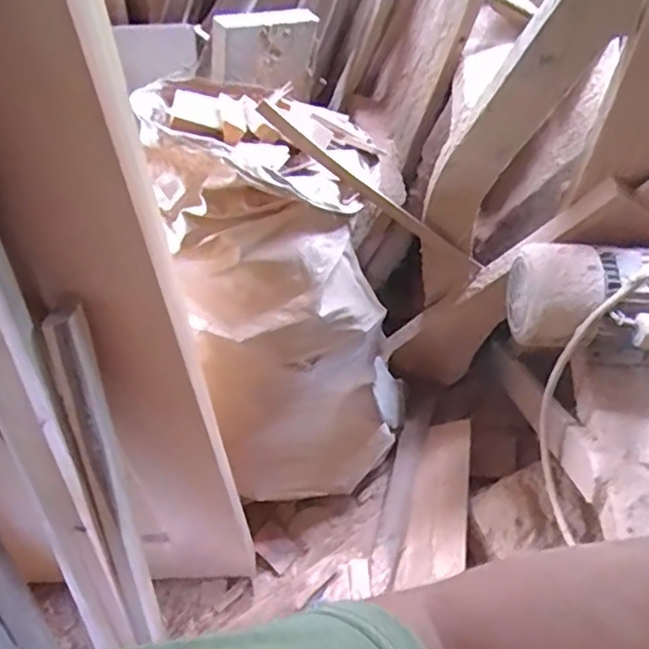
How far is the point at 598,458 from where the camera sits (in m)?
1.020

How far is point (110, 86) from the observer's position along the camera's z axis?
0.593 m

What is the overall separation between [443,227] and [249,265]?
36.5 cm

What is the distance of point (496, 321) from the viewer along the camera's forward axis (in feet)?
4.145

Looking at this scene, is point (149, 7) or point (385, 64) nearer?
point (385, 64)

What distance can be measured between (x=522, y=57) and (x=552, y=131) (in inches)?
11.74

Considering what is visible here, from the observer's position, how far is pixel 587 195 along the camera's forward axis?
1.052m

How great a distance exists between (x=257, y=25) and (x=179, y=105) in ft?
0.740

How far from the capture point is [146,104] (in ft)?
3.491

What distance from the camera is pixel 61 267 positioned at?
0.645m

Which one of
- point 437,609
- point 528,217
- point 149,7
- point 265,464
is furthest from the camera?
point 149,7

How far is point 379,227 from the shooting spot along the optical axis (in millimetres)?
1337

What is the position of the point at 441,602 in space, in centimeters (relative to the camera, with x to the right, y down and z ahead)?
(5.1, 12.1, 27.3)

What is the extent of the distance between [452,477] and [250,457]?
437 mm

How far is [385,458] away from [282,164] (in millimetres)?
683

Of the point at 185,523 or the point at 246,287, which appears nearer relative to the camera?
the point at 246,287

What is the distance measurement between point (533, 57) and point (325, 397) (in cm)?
64.5

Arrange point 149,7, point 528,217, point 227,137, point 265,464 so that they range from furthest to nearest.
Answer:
point 149,7 → point 528,217 → point 265,464 → point 227,137

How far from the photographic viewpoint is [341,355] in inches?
44.13

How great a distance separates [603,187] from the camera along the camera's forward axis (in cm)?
102.7

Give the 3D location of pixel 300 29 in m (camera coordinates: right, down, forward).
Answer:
(-0.046, -0.565, 1.194)

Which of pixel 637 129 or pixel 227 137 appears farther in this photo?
pixel 227 137

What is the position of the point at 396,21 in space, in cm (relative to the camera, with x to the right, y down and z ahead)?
(14.7, -61.7, 127.3)
